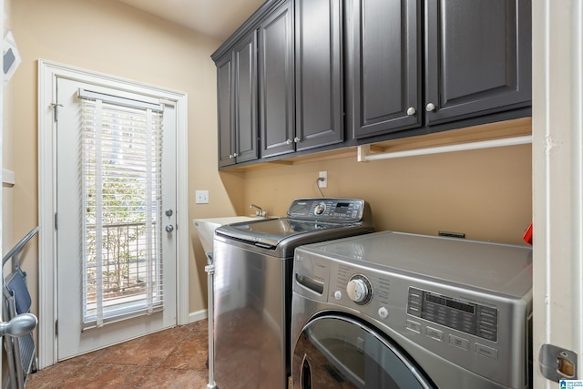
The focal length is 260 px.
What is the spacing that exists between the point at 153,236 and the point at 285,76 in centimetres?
170

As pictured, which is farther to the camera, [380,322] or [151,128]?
[151,128]

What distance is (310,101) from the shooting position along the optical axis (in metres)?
1.56

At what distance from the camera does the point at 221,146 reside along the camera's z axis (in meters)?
2.54

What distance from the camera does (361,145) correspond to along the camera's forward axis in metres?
1.34

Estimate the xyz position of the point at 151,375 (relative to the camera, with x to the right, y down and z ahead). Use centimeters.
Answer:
(-93, 121, 173)

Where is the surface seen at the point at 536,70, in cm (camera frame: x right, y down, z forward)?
(41, -20, 43)

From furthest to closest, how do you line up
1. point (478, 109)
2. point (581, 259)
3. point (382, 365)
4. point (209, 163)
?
point (209, 163) → point (478, 109) → point (382, 365) → point (581, 259)

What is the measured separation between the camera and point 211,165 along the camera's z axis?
2619 mm

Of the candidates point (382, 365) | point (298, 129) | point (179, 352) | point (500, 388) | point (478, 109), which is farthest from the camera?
point (179, 352)

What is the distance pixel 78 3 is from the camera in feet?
6.46

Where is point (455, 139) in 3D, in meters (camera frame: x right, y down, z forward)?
(0.79, -0.26, 1.26)

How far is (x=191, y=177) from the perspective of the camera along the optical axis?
2.48 metres

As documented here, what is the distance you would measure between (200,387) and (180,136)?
196 cm

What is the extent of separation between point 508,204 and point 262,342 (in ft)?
4.08

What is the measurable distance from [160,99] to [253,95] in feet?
2.96

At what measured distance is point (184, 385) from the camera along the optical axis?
165 centimetres

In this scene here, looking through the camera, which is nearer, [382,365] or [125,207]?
[382,365]

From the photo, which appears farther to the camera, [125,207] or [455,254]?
[125,207]

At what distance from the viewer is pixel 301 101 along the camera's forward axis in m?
1.62

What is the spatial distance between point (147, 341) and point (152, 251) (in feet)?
2.38

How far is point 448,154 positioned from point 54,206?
2.55 meters

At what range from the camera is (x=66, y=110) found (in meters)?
1.90
